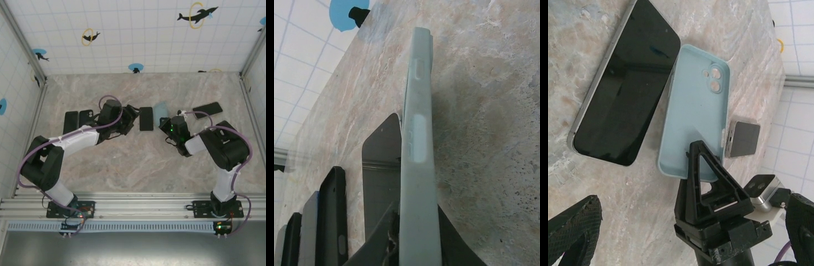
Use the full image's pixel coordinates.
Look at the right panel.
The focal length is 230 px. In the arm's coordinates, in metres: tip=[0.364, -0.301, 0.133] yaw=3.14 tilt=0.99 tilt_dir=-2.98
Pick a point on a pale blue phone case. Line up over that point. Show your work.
Pale blue phone case: pixel (694, 105)
Where the gripper would land: (549, 144)
Offset right in the image: about 0.145 m
Offset up in the image: about 0.002 m
Image right, in the arm's axes = (cos(yaw), sin(yaw)) = (cos(3.14), sin(3.14)) = (-1.000, 0.002)
Image up, in the arm's axes = (-sin(yaw), cos(yaw)) = (-0.002, -1.000)
Move = offset right * image right + offset up * image up = 0.145 * (-1.000, 0.002) + 0.002 * (-0.002, -1.000) = (-0.145, -0.002) m
Goal = tip + move = (0.364, -0.301) + (-0.145, -0.002) = (0.219, -0.303) m
Length of the move = sqrt((-0.145)^2 + (-0.002)^2) = 0.145 m
Already lined up (within 0.02 m)? 0.145 >= 0.02, so no
